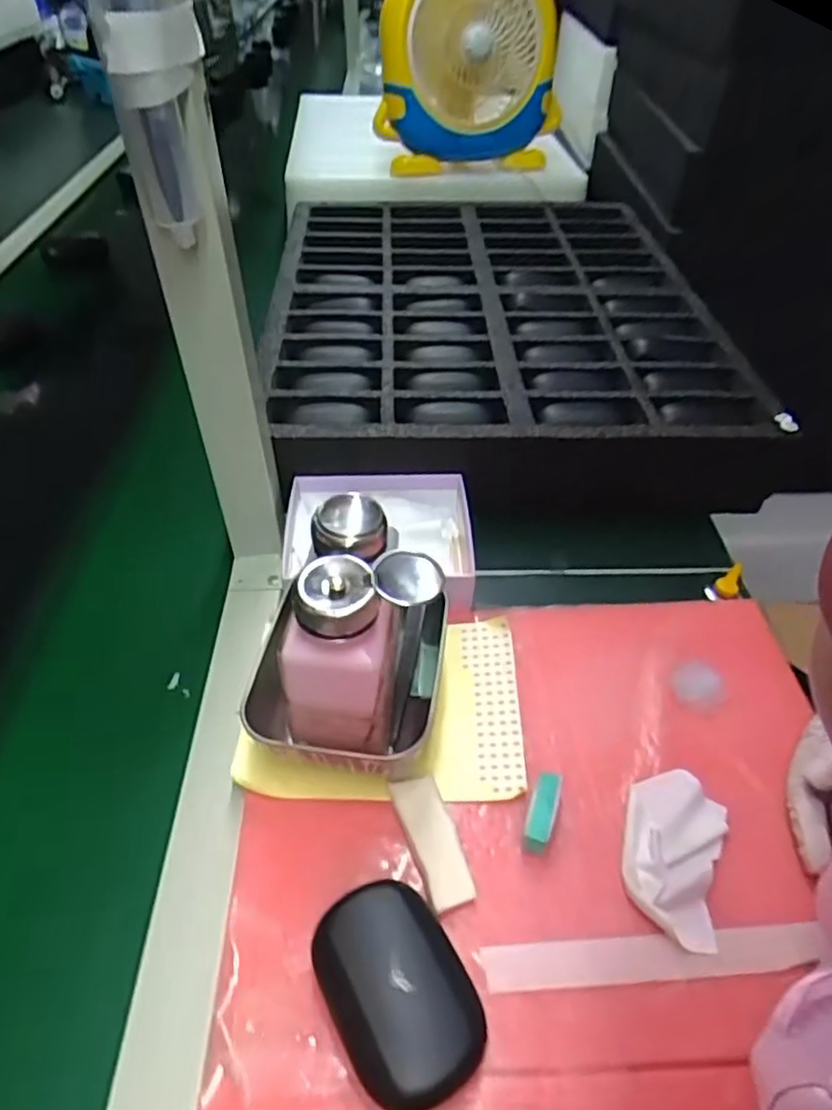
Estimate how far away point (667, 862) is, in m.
0.36
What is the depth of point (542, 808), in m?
0.36
